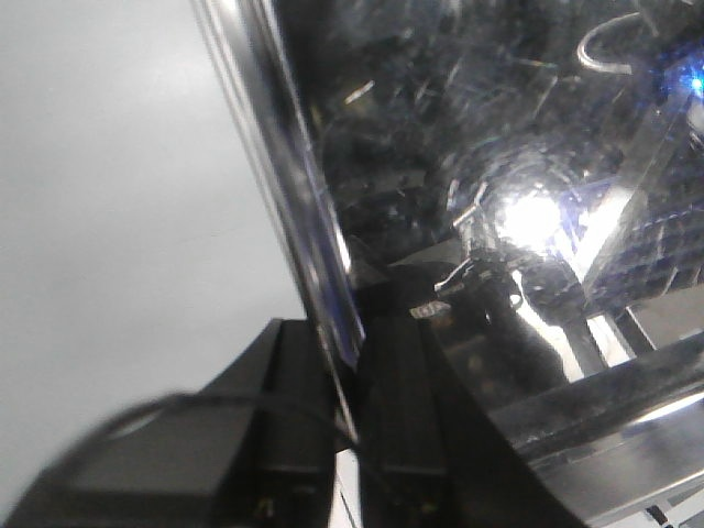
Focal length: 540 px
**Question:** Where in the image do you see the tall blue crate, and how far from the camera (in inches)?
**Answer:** There isn't a tall blue crate in this view.

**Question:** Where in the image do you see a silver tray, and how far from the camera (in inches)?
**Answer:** column 495, row 165, 5.8 inches

